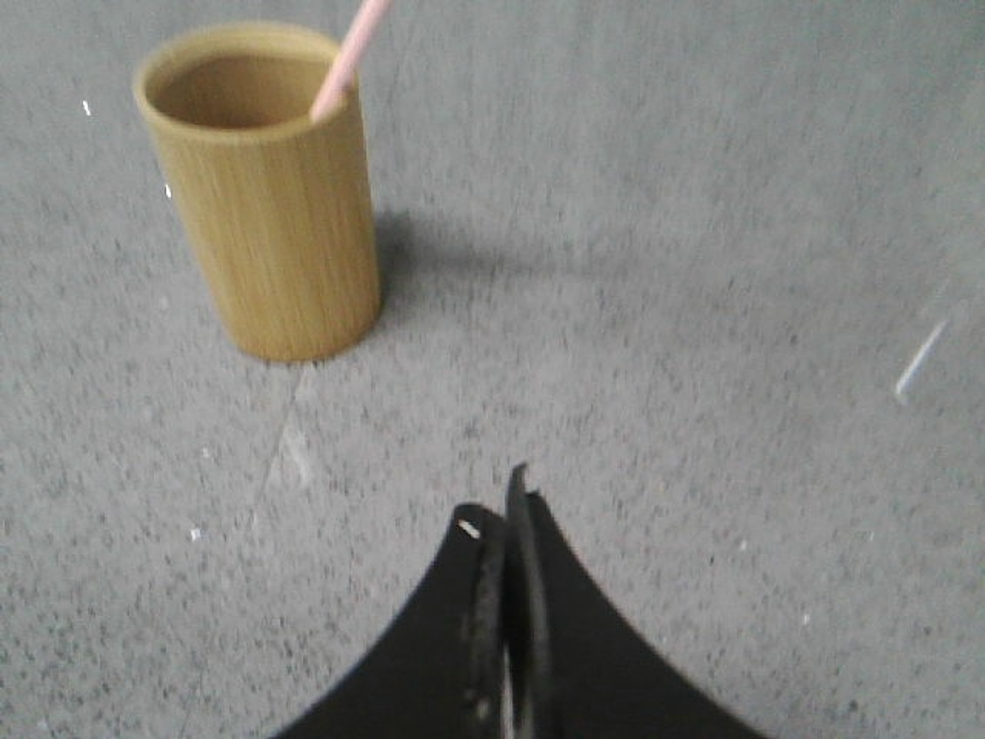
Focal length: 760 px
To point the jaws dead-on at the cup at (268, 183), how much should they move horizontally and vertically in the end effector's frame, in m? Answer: left by 0.08 m, up by 0.03 m
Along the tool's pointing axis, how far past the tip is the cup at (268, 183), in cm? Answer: approx. 18 cm
